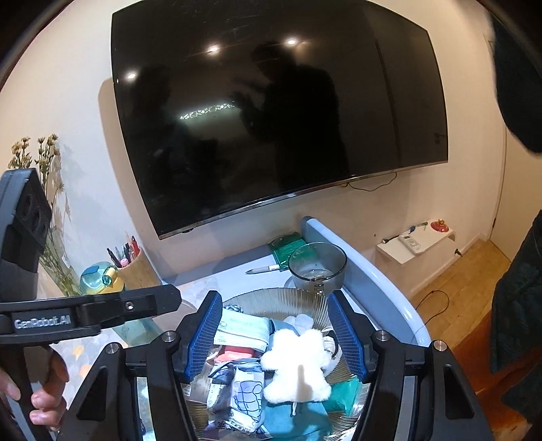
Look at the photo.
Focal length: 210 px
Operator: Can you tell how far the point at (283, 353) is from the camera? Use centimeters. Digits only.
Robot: 21.1
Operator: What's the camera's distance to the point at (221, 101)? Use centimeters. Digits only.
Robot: 30.0
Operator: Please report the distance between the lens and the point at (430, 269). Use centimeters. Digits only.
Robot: 106.7
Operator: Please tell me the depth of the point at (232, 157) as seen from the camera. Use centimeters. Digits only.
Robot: 35.4
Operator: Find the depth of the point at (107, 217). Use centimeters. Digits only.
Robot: 40.3
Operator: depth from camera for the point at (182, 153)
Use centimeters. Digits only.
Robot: 32.2
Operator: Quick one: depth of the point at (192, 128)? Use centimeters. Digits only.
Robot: 30.7
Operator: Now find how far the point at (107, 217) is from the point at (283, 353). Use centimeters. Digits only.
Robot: 50.3
